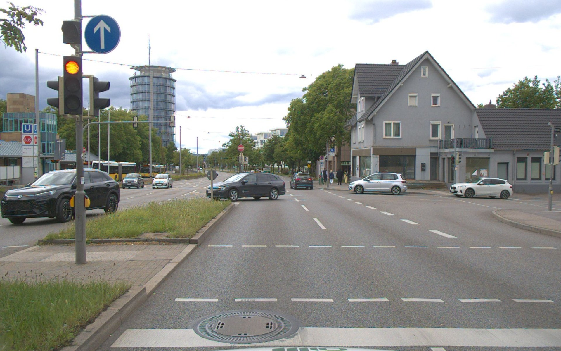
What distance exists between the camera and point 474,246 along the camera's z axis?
10.2 m

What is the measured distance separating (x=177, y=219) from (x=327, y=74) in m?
53.4

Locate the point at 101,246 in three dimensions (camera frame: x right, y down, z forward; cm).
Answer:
(-369, 141, 948)

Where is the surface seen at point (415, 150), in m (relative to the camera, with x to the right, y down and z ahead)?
(12.15, -1.94, 43.89)

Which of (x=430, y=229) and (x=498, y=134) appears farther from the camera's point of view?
(x=498, y=134)

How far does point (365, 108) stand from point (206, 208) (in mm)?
34446

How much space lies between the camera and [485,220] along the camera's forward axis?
53.3 ft

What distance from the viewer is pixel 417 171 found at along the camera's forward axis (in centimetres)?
4405

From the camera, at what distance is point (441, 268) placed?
7.80 meters

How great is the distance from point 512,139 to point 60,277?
137 feet

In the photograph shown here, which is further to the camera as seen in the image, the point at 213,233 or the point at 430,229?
the point at 430,229

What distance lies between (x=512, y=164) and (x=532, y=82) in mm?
14689

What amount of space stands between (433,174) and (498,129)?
6.81 metres

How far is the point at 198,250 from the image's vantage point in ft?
30.0

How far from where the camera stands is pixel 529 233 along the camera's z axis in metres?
12.8

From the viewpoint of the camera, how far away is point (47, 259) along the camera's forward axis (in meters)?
8.11

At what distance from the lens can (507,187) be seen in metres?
34.1

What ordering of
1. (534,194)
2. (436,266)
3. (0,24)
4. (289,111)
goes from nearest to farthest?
(0,24) → (436,266) → (534,194) → (289,111)

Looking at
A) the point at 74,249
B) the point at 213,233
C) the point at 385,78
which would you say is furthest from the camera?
the point at 385,78

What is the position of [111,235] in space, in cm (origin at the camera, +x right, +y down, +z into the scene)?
(-367, 126, 1001)

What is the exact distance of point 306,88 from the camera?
214 ft

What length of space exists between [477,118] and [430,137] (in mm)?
4411

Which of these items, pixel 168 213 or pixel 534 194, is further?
pixel 534 194
